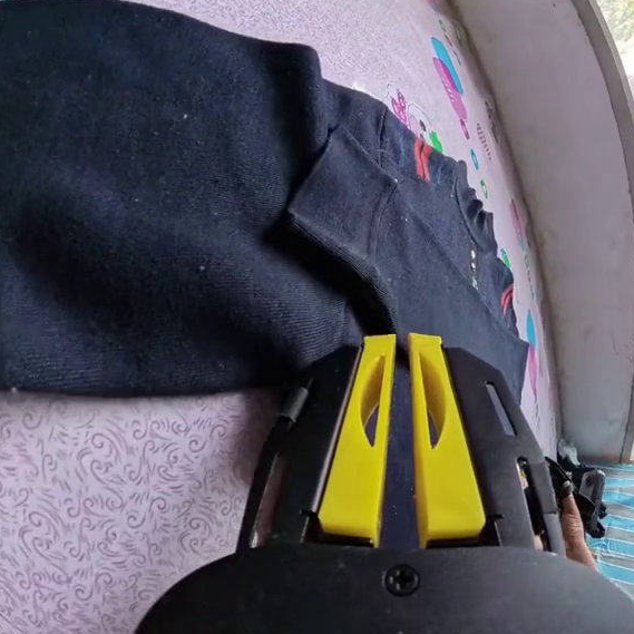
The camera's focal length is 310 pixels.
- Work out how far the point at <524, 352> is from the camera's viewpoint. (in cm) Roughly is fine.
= 52
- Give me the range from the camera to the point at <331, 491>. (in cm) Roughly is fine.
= 7
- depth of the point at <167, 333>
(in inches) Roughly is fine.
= 5
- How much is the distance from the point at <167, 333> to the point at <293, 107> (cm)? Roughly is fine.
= 14
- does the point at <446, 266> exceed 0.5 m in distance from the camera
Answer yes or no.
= no
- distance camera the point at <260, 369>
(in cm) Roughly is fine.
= 14
